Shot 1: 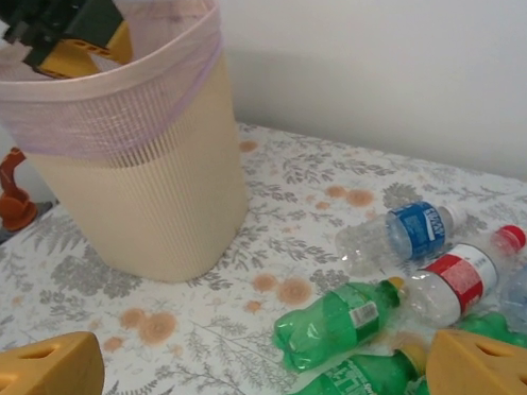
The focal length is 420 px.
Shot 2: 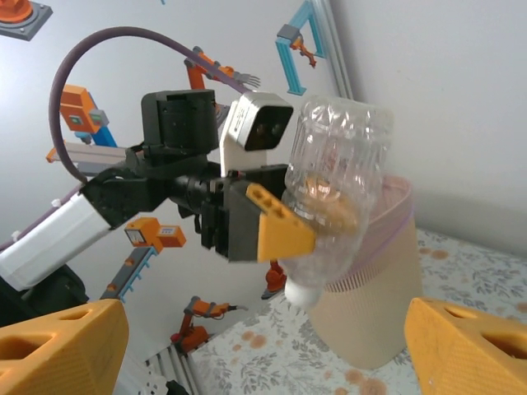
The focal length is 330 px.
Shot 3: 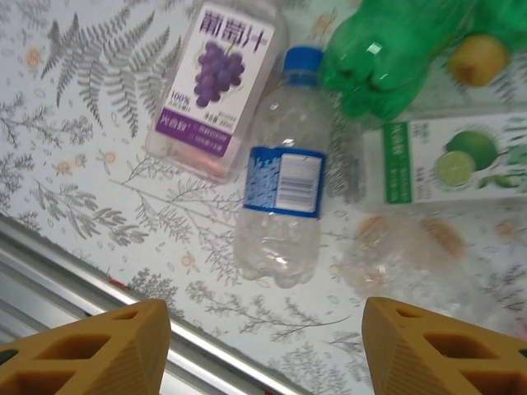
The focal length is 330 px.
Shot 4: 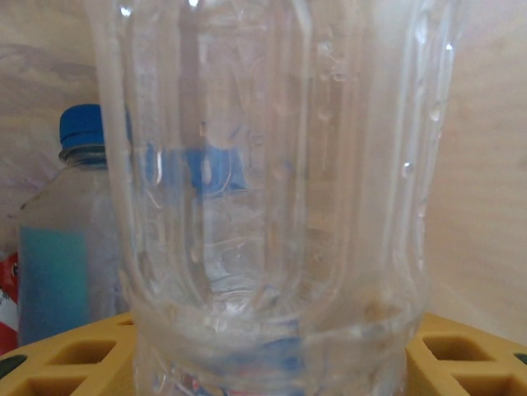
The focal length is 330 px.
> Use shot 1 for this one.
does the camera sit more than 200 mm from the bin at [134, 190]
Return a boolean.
True
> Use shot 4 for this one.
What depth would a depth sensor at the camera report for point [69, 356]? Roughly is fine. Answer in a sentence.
The camera is separated from point [69, 356] by 70 mm.
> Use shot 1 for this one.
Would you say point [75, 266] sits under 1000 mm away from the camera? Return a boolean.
True
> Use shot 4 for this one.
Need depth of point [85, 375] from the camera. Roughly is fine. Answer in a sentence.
The camera's distance to point [85, 375] comes out to 58 mm.
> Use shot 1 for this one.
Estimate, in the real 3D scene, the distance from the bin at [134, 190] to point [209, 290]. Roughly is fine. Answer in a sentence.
Between the bin at [134, 190] and point [209, 290], the distance is 174 mm.
